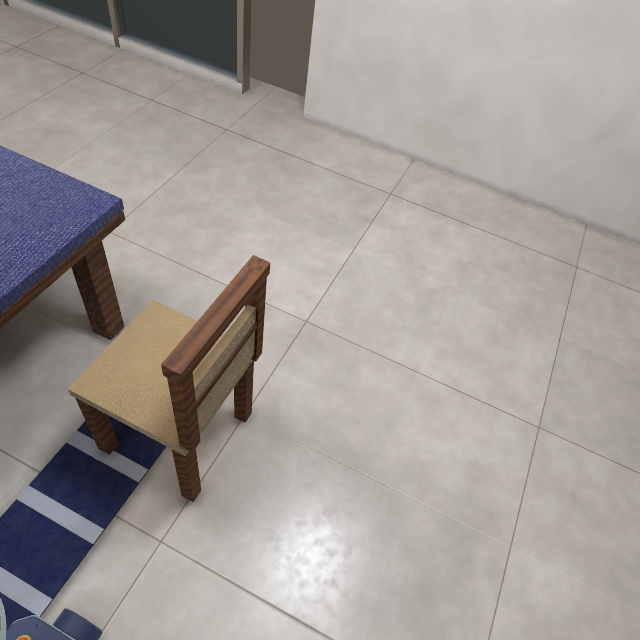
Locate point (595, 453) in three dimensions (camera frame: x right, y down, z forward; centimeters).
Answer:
(124.0, 60.1, 244.6)

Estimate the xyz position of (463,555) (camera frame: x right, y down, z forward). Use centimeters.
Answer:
(55.3, 90.8, 209.5)

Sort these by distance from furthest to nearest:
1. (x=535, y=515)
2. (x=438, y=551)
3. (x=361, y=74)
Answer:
(x=361, y=74) → (x=535, y=515) → (x=438, y=551)

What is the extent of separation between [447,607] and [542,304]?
5.579 feet

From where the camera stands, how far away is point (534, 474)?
2.345 m

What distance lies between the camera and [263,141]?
363.1 centimetres

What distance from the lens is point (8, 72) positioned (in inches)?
148.86

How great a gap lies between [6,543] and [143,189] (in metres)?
2.010

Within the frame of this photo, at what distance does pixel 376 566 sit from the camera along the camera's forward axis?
2032 millimetres

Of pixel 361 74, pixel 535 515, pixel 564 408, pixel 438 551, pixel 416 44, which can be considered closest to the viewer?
pixel 438 551

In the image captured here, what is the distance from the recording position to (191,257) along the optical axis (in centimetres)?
289.8

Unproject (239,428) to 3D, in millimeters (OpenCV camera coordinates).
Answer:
(-343, 462, 2315)

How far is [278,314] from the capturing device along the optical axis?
8.945 ft

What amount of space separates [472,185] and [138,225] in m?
2.134

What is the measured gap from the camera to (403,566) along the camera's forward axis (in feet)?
6.705

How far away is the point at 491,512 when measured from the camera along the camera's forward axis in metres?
2.216

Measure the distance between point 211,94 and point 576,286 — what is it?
9.140 feet

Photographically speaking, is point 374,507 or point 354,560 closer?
point 354,560

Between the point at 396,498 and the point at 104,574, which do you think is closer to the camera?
the point at 104,574

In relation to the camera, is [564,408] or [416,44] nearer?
[564,408]

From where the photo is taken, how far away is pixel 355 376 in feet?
8.366

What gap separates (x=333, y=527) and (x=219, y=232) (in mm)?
1712

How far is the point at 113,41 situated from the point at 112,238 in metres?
2.144
